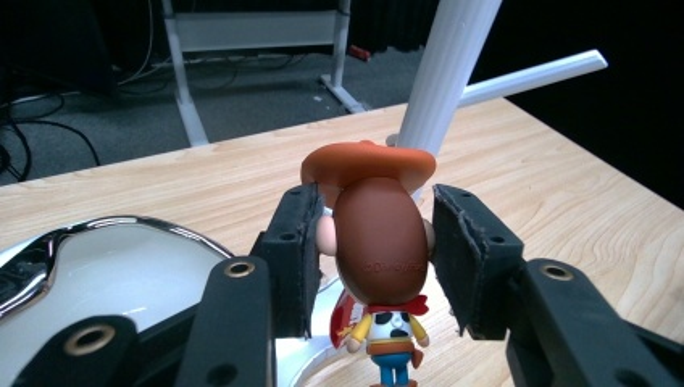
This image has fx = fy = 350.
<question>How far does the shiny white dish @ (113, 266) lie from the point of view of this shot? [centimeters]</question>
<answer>19.7 centimeters</answer>
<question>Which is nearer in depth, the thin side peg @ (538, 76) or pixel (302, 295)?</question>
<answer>Pixel (302, 295)</answer>
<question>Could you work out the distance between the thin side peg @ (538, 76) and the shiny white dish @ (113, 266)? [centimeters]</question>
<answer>22.8 centimeters</answer>
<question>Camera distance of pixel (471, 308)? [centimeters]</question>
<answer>7.7 centimeters</answer>
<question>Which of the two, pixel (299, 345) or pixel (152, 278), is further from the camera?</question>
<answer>Pixel (299, 345)</answer>
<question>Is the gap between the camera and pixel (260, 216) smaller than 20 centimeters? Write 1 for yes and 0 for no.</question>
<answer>0</answer>
